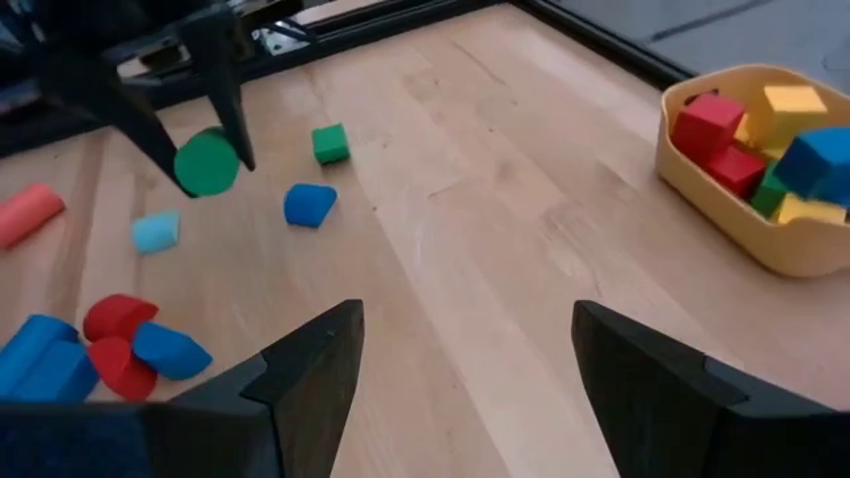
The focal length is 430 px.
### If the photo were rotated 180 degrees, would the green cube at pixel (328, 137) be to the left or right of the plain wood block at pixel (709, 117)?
Right

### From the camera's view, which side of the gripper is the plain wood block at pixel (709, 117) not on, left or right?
Left

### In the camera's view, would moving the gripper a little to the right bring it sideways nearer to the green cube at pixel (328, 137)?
No

